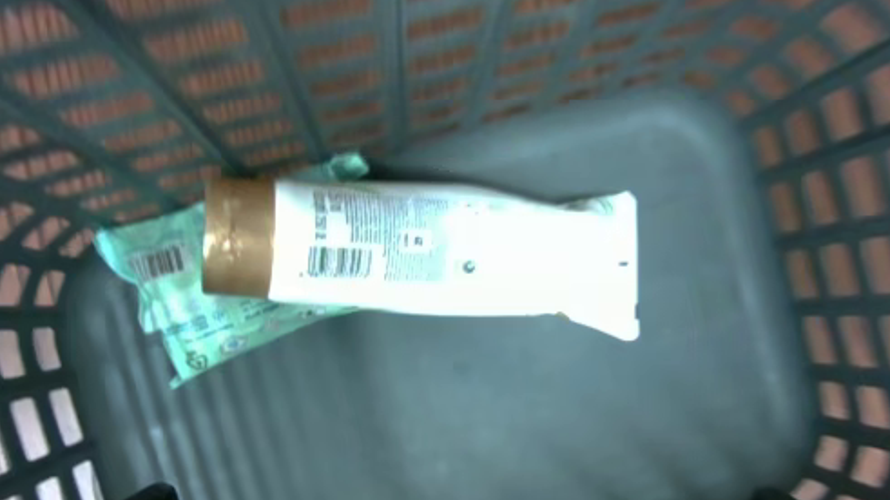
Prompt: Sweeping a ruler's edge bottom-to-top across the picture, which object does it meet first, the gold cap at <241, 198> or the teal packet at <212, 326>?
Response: the teal packet

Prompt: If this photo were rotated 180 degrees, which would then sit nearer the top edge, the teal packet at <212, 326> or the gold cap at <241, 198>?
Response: the teal packet

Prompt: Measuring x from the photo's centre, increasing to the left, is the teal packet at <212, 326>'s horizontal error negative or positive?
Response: positive

